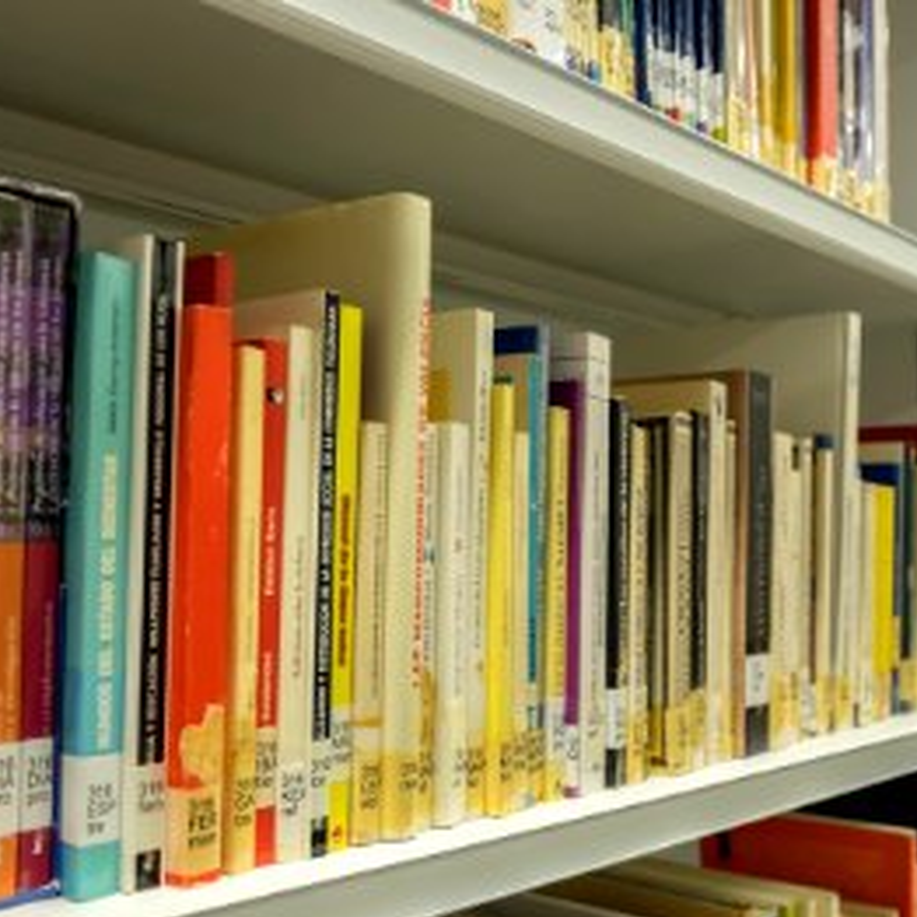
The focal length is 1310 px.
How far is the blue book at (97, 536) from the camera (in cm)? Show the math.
Edges: (105, 251), (88, 898)
Real size ≈ 27.6 cm
Apparent size = √((105 - 88)² + (898 - 251)²) = 647 px
Distance = focal length · real size / apparent size = 1310 · 27.6 / 647 = 55.9 cm
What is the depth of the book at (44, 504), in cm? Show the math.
Edges: (53, 206), (31, 888)
Real size ≈ 28.9 cm
Apparent size = √((53 - 31)² + (888 - 206)²) = 682 px
Distance = focal length · real size / apparent size = 1310 · 28.9 / 682 = 55.5 cm
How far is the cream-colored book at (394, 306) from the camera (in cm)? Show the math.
Edges: (209, 233), (407, 835)
Real size ≈ 33.1 cm
Apparent size = √((407 - 209)² + (835 - 233)²) = 634 px
Distance = focal length · real size / apparent size = 1310 · 33.1 / 634 = 68.4 cm
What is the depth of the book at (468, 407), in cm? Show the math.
Edges: (472, 307), (465, 811)
Real size ≈ 28.3 cm
Apparent size = √((472 - 465)² + (811 - 307)²) = 504 px
Distance = focal length · real size / apparent size = 1310 · 28.3 / 504 = 73.6 cm
